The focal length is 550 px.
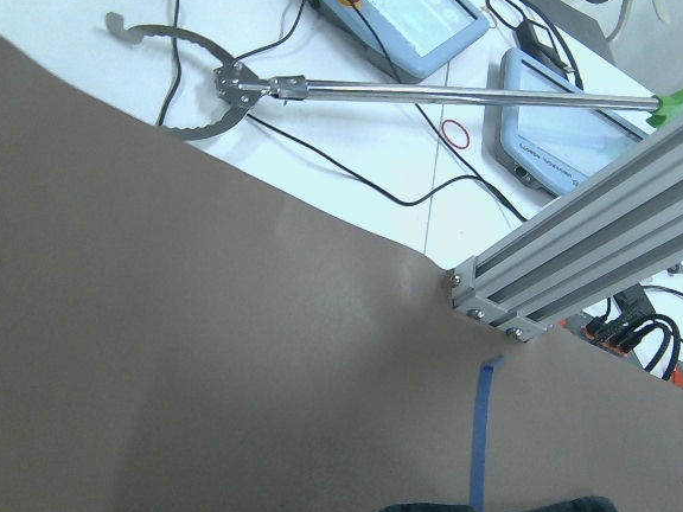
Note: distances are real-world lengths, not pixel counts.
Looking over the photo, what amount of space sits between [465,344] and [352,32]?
1.365ft

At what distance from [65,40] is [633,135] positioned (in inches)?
29.63

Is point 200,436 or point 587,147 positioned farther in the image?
point 587,147

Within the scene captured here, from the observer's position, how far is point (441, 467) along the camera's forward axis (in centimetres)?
31.0

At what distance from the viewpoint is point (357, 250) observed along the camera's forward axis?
1.168 feet

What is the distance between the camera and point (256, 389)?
0.281 m

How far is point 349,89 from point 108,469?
417mm

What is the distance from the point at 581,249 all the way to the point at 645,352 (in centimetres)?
33.4

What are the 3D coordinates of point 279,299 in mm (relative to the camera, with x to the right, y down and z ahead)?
(-35, 25, 313)

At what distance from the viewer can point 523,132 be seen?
686mm

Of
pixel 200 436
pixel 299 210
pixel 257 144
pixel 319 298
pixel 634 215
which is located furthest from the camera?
pixel 257 144

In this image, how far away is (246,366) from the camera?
0.933ft

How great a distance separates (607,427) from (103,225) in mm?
355

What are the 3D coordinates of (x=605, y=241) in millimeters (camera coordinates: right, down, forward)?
(139, -8, 293)

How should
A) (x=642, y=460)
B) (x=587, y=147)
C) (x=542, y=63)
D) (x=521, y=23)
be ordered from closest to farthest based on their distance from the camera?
(x=642, y=460) < (x=587, y=147) < (x=542, y=63) < (x=521, y=23)

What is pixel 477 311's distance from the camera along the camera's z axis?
365 mm

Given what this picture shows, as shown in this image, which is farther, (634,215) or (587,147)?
(587,147)

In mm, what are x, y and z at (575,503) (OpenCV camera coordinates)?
(144, 152, 339)

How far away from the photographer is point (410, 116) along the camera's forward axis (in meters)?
0.633

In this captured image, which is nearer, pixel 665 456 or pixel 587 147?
pixel 665 456

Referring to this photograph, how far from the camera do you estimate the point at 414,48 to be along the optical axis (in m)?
0.647

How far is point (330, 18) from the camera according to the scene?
0.639 meters

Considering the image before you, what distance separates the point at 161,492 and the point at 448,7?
68.7cm
